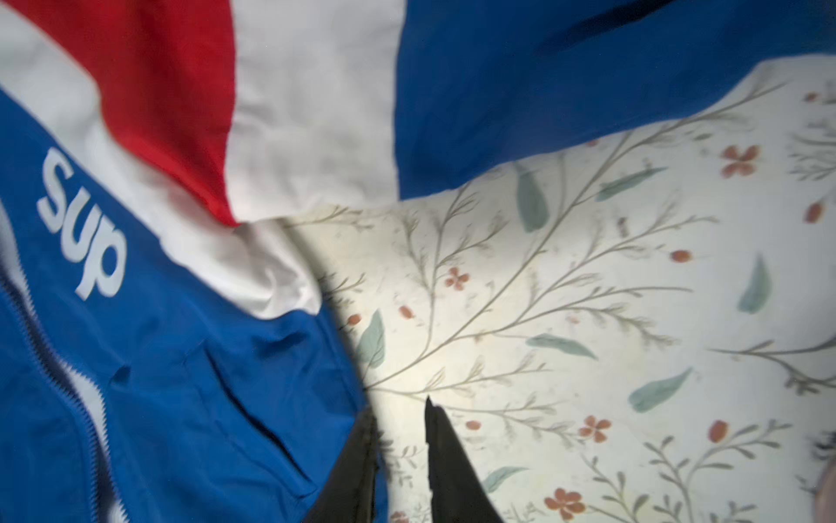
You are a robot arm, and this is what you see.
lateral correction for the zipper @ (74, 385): left
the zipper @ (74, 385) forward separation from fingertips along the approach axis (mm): 83
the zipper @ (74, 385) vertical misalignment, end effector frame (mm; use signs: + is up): -80
